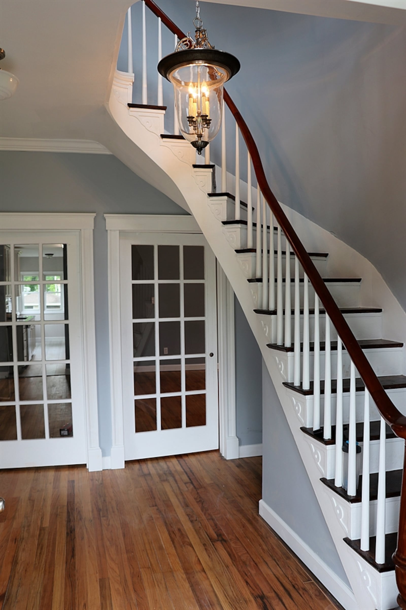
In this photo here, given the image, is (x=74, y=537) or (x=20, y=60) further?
(x=74, y=537)

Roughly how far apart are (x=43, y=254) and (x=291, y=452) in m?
2.57

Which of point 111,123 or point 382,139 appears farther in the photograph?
point 111,123

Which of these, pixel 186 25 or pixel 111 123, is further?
pixel 186 25

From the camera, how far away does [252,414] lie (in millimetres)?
4230

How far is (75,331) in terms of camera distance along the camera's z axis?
12.8 ft

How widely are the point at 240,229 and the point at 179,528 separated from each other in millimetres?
1979

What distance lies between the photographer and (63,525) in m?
3.02

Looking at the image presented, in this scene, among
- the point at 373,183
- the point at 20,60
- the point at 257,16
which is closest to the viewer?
the point at 20,60

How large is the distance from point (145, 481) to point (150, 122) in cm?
272

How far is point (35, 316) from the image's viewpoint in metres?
3.90

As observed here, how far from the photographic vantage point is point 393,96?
235cm

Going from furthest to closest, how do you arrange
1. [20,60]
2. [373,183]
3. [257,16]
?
[257,16] > [373,183] > [20,60]

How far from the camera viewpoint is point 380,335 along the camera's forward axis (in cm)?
304

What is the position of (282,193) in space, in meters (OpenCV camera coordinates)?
(0.66, -0.92, 3.77)

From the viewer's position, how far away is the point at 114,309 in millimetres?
3891

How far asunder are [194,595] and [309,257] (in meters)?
1.82

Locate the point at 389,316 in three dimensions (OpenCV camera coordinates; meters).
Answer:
(1.22, 0.08, 2.99)

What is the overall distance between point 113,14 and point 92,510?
2.98 meters

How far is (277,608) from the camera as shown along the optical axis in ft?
7.23

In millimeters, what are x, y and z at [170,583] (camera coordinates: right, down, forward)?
(-173, 1473, 2418)

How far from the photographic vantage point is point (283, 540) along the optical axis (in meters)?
2.80

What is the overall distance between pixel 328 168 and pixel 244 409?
7.36 ft
